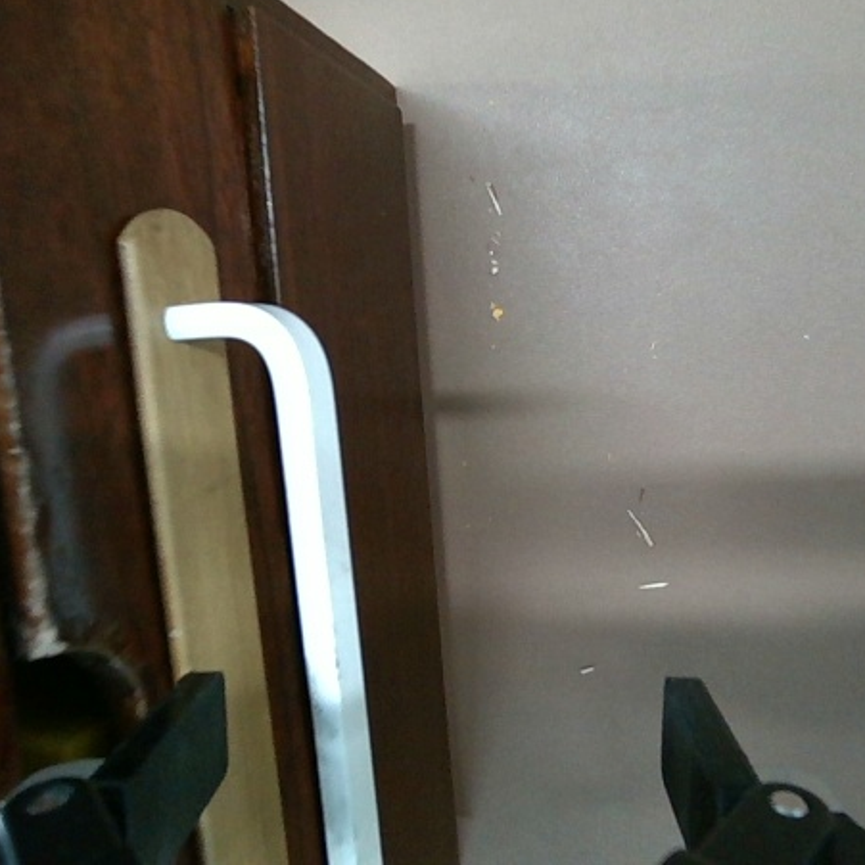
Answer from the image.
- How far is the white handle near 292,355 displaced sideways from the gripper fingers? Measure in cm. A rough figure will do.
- left: 3 cm
